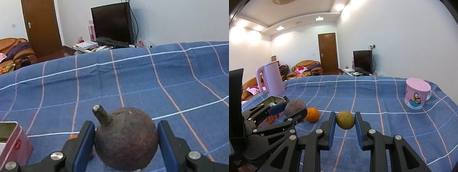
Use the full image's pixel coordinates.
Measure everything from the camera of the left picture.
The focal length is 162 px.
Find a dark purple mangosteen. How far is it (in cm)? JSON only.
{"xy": [126, 140], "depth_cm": 9.7}
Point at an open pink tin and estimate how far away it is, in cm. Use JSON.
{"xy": [20, 140], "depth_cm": 18.3}
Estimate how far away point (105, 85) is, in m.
0.350
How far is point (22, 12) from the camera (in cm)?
318.5
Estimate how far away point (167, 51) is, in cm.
38.0
